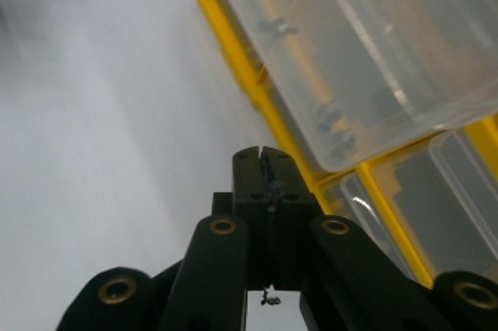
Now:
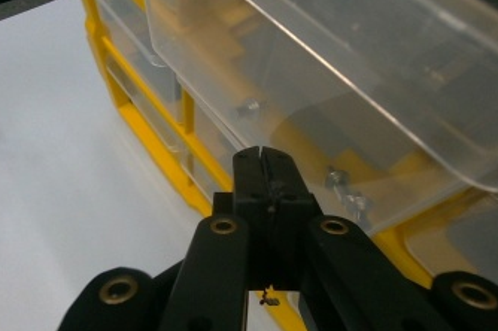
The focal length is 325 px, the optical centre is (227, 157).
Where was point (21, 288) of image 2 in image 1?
[98, 140]
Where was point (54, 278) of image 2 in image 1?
[126, 138]
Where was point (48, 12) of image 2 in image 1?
out of view
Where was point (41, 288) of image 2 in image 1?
[114, 144]
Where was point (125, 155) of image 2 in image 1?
[198, 45]
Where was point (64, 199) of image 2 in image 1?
[139, 72]
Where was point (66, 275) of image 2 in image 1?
[137, 138]
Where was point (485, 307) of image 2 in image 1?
on the gripper
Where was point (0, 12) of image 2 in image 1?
out of view
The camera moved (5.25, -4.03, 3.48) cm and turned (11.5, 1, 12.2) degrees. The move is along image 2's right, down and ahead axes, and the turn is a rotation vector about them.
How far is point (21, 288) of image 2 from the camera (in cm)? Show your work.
Match in image 1: (98, 140)
Lens distortion: small
Corrected for the turn = (98, 140) rotated by (-11.5, -1, -12.2) degrees = (95, 234)
Disparity in x = 95 - 21 = 74 px
Pixels from centre = 95 - 227 = -132 px
Depth = (focal length * move right - pixels from centre * move ahead) / disparity = (325 * 5.25 - (-132) * 3.48) / 74 = (1706.25 - (-459.36)) / 74 = 2165.61 / 74 = 29.3 cm
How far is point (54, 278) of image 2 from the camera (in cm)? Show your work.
Match in image 1: (126, 138)
Lens distortion: small
Corrected for the turn = (126, 138) rotated by (-11.5, -1, -12.2) degrees = (123, 226)
Disparity in x = 123 - 54 = 69 px
Pixels from centre = 123 - 227 = -104 px
Depth = (focal length * move right - pixels from centre * move ahead) / disparity = (325 * 5.25 - (-104) * 3.48) / 69 = (1706.25 - (-361.92)) / 69 = 2068.17 / 69 = 30.0 cm
